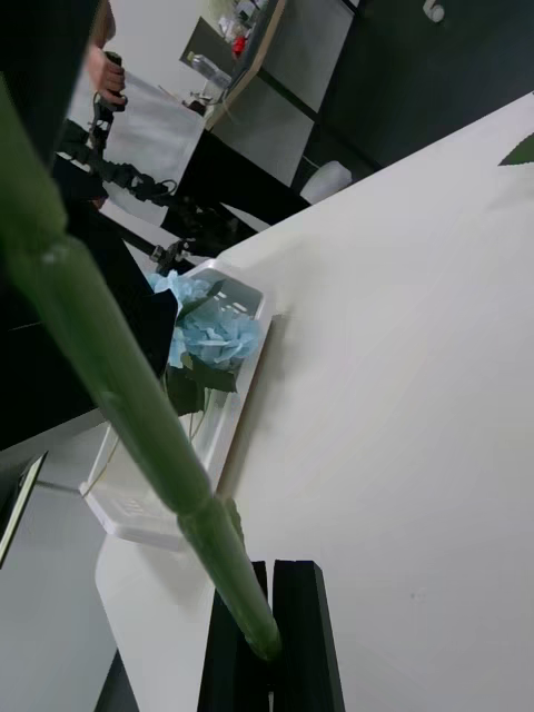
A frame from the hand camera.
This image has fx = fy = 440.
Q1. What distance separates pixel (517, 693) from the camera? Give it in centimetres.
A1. It's about 22.7 centimetres away.

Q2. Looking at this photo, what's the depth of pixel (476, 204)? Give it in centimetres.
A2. 38.4 centimetres or so.

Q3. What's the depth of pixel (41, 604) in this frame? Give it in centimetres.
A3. The camera is 198.4 centimetres from pixel (41, 604).

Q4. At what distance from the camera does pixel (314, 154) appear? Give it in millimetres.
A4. Its depth is about 2617 millimetres.

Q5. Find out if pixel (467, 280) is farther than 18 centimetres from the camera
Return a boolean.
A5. true

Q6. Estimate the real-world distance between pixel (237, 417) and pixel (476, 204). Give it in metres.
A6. Just about 0.352 metres.

